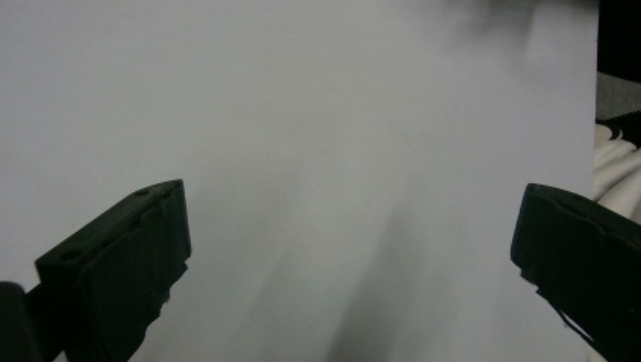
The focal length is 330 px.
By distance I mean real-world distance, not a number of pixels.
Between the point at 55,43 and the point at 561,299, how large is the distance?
26.0 centimetres

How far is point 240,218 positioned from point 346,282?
5.5 centimetres

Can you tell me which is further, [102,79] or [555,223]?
[102,79]

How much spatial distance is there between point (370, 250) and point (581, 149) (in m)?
0.16

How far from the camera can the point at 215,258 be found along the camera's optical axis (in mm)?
138

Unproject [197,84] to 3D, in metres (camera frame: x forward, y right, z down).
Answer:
(0.189, -0.071, -0.056)

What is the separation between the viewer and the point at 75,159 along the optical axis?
0.15 meters

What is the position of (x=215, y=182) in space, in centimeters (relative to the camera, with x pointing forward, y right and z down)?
(15.7, -5.0, 0.1)

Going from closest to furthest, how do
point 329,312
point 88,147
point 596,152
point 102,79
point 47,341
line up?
point 47,341 < point 329,312 < point 88,147 < point 102,79 < point 596,152

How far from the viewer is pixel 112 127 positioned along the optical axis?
0.17m

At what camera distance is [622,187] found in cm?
23.4

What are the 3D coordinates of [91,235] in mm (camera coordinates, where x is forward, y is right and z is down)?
(64, -45, 11)

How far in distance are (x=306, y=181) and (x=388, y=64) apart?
0.11 m

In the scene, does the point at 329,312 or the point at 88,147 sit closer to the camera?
the point at 329,312

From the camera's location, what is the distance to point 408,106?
0.20m

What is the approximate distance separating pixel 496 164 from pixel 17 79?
0.27 metres

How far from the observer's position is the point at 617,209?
22.2cm

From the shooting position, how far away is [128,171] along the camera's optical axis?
153 millimetres

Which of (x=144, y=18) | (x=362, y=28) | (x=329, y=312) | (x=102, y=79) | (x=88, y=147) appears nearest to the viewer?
(x=329, y=312)

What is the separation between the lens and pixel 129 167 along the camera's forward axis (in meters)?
0.15

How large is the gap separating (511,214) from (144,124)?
0.646 feet

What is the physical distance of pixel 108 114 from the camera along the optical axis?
0.555ft

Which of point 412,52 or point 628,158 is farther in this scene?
point 628,158
